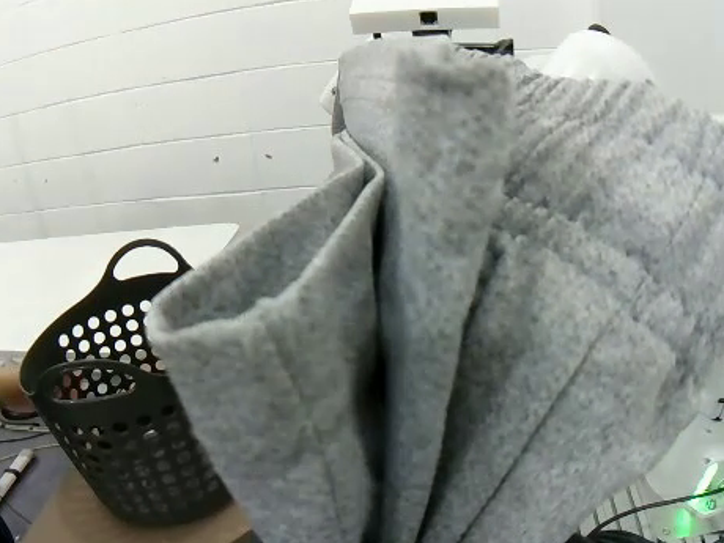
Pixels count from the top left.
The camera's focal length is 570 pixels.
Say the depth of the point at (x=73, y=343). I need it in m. approx. 0.6 m
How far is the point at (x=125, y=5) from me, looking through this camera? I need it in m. approx. 1.5 m
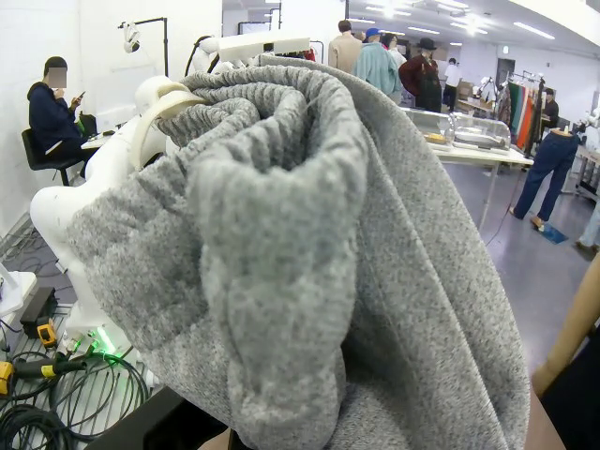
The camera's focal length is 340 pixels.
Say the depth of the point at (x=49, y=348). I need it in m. approx. 0.7 m
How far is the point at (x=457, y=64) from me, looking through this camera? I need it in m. approx. 4.7 m
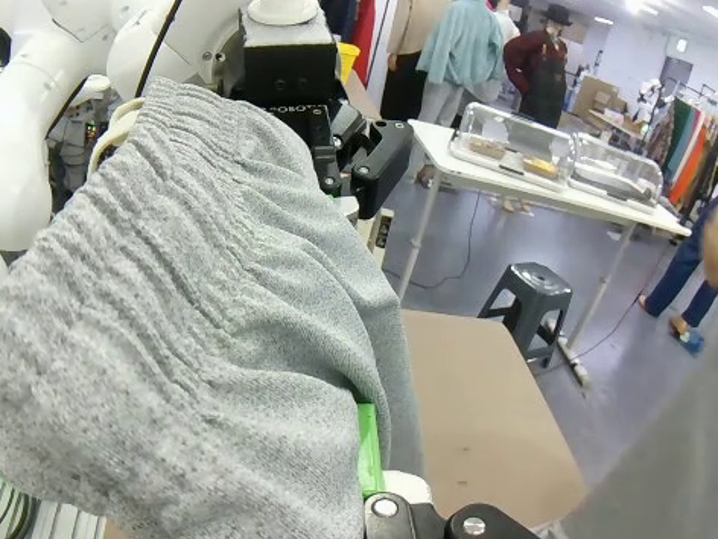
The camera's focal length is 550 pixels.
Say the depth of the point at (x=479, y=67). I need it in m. approx. 3.7 m
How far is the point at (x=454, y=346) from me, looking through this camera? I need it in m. approx. 0.9 m
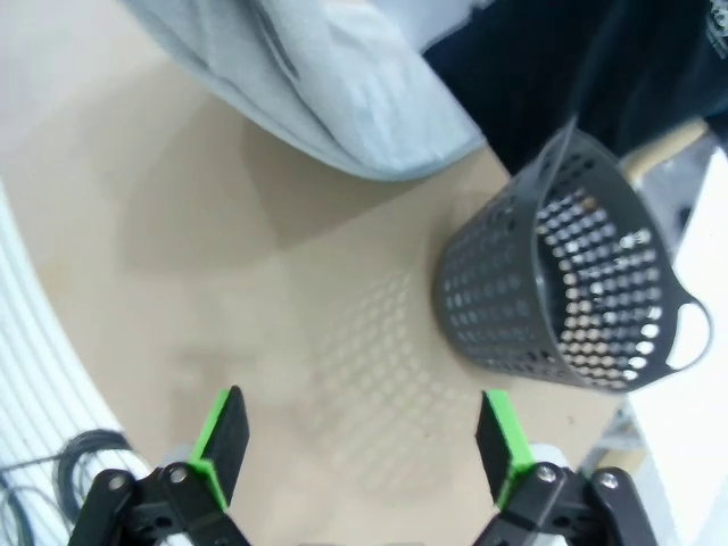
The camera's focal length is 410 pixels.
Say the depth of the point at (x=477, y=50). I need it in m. approx. 0.5 m
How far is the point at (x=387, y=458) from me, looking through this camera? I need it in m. approx. 0.4 m
